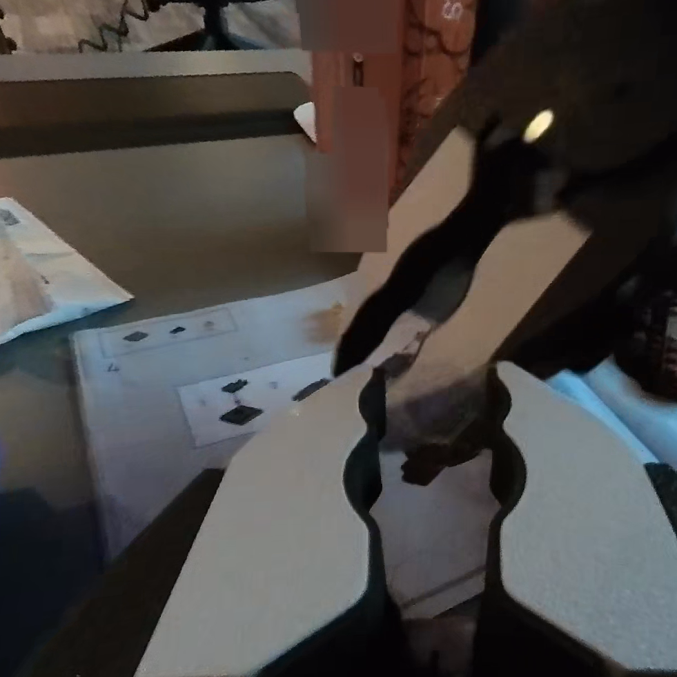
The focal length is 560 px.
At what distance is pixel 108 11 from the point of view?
3.230 m

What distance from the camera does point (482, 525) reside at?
7.18 inches

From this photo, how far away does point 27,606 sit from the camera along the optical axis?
0.172 m

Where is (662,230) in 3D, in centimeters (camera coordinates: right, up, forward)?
(7.6, 2.5, 12.2)

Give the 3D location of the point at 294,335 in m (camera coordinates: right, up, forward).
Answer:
(-0.016, -0.001, 0.265)

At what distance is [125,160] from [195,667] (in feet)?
1.248

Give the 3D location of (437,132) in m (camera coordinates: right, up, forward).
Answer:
(0.035, 0.066, 0.188)

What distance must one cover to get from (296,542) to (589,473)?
48 mm

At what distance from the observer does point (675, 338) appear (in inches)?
9.49

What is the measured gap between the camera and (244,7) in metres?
3.348

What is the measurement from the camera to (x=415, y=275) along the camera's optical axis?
18.9cm

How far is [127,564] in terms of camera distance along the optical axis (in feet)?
0.264

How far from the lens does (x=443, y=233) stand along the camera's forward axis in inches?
7.02

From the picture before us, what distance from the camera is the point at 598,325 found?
14.5 centimetres
